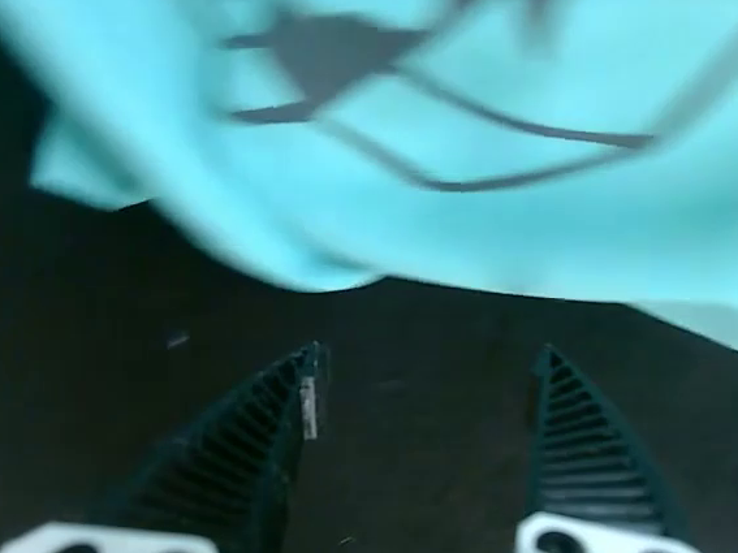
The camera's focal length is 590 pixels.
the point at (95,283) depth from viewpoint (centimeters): 18.9
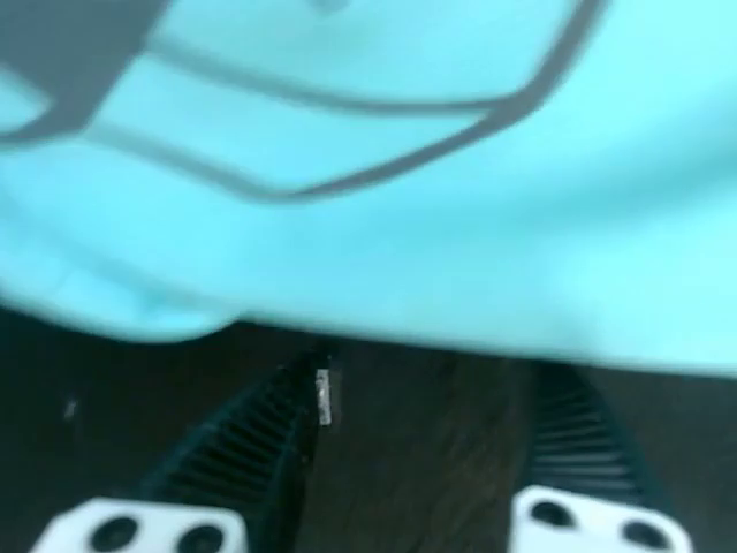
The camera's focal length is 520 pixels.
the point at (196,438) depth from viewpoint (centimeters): 9.3
